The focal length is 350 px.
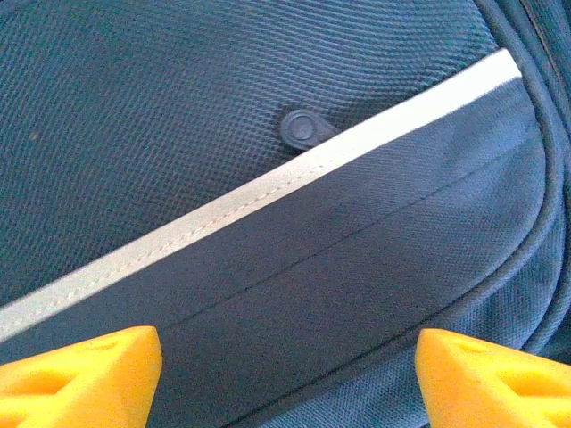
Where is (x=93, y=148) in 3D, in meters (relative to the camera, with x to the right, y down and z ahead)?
(-0.058, -0.021, 0.107)

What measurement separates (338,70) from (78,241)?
0.095 meters

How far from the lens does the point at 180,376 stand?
107 millimetres

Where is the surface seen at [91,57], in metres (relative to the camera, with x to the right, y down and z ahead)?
(-0.058, -0.048, 0.105)

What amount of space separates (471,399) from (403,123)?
0.073 metres

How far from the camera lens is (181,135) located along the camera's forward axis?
4.17 inches

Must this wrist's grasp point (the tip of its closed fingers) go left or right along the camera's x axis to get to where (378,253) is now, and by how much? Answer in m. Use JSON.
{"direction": "right", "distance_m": 0.027}

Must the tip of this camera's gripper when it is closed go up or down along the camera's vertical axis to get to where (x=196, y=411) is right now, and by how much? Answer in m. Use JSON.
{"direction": "down", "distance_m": 0.025}

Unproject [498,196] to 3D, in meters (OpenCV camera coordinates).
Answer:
(0.065, -0.006, 0.106)

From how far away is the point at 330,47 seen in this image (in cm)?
10.7

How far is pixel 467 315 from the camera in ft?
0.346

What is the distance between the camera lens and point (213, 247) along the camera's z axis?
4.23 inches

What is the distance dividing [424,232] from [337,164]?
0.033 meters

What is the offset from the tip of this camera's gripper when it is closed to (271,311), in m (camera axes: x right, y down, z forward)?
(-0.005, -0.005, 0.013)

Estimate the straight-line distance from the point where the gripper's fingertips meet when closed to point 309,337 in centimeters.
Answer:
1.3

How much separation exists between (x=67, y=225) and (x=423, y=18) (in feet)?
0.411

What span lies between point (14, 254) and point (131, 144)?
5.0 cm

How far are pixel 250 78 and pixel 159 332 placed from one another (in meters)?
0.082

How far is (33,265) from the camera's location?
0.108 meters

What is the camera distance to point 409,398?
106 mm

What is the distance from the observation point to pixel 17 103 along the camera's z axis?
0.105 meters

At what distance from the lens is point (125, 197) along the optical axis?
0.106 metres
